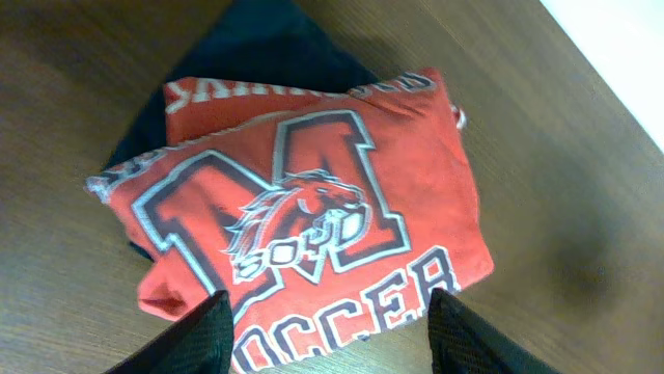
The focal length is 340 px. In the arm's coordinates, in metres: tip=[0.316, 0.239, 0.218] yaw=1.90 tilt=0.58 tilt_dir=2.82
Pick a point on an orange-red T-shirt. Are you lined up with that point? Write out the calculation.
Orange-red T-shirt: at (303, 211)
Going straight down, the gripper lands at: (260, 243)
Error right in the image ≈ 0.025 m
Error up in the image ≈ 0.019 m
Image right, in the arm's axes = (cos(yaw), sin(yaw)) = (cos(1.90), sin(1.90)) = (-0.323, 0.946)
Image up, in the arm's axes = (-sin(yaw), cos(yaw)) = (-0.946, -0.323)
Move = error right · image right + error up · image up = 0.025 · (-0.323, 0.946) + 0.019 · (-0.946, -0.323) = (-0.026, 0.018) m
New position = tip + move = (0.316, 0.239) + (-0.026, 0.018) = (0.290, 0.257) m
Distance to move = √((-0.026)² + 0.018²) = 0.032 m
Lined up (within 0.02 m)? 0.032 ≥ 0.02, so no
